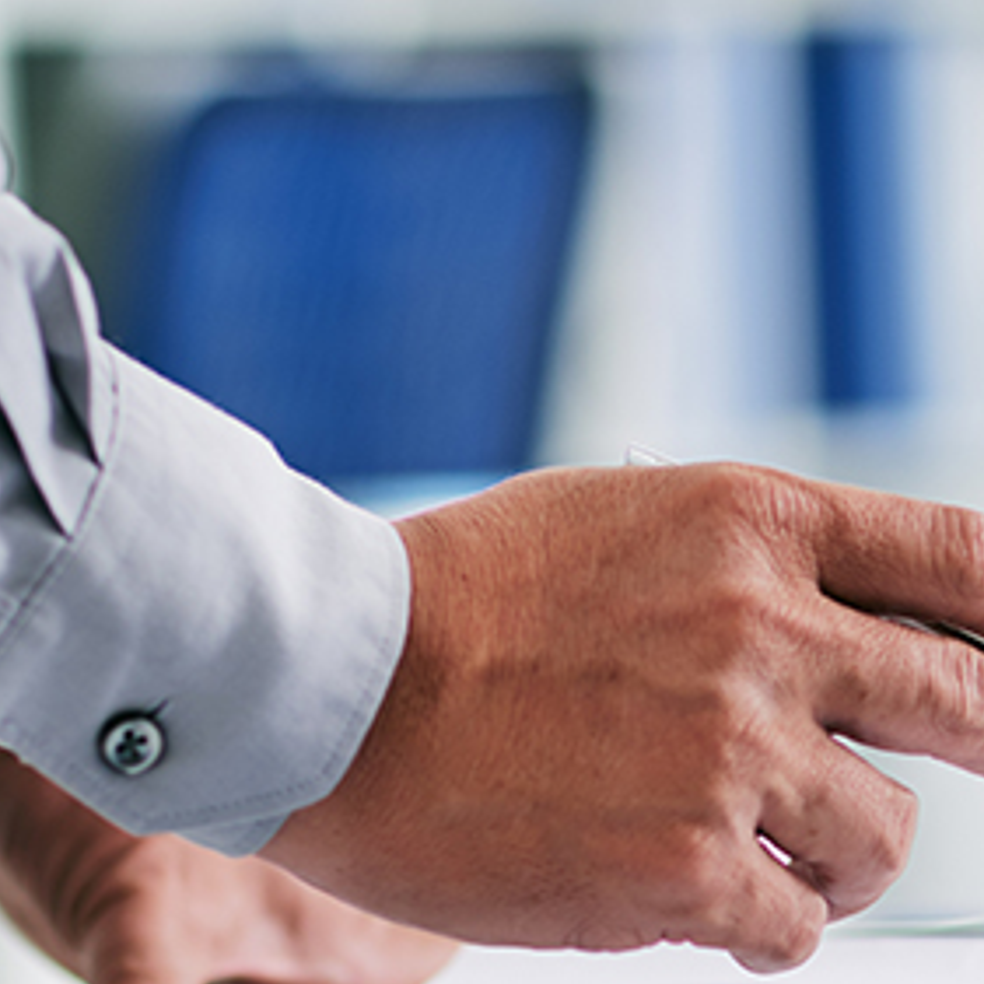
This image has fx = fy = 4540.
Q1. open gripper how much for the shirt cuff at column 197, row 628, in inches? Return JSON.
A1. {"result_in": 2.7}

Q2. What depth would a depth sensor at the camera report for the shirt cuff at column 197, row 628, in inches? Return JSON.
A2. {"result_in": 33.6}

